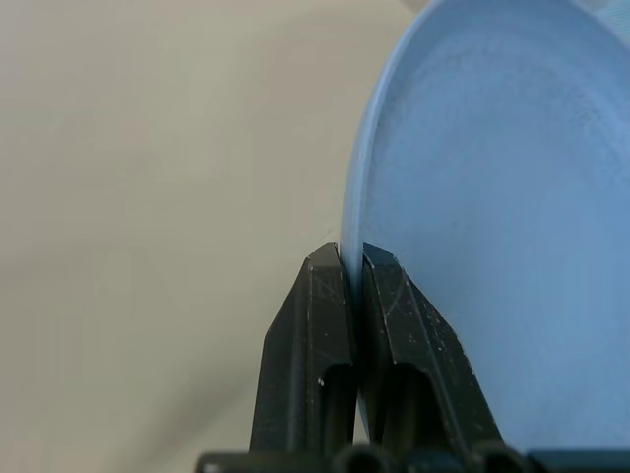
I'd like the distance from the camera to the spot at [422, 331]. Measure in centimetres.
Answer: 6.7 centimetres
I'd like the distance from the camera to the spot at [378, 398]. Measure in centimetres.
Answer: 6.6 centimetres
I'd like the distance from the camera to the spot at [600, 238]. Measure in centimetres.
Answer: 16.5 centimetres
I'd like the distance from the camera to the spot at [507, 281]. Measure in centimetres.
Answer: 13.5 centimetres
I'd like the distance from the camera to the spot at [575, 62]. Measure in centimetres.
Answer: 16.5 centimetres
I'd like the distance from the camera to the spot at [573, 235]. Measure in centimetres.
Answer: 15.8 centimetres
